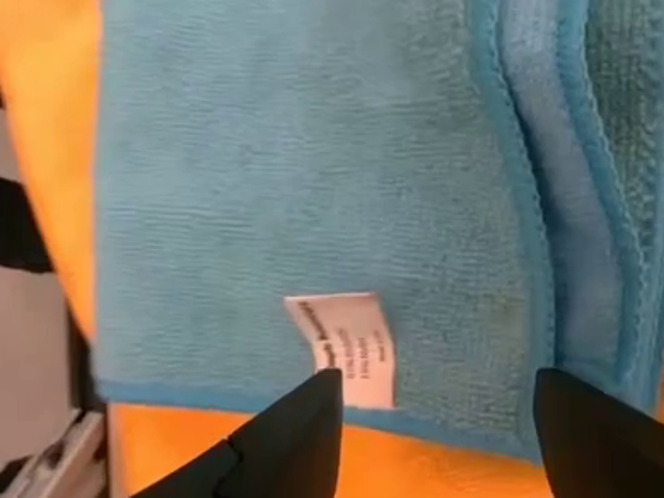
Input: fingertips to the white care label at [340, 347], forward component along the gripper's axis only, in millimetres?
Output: around 25 millimetres
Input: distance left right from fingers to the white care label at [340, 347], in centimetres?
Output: left by 2.3 centimetres
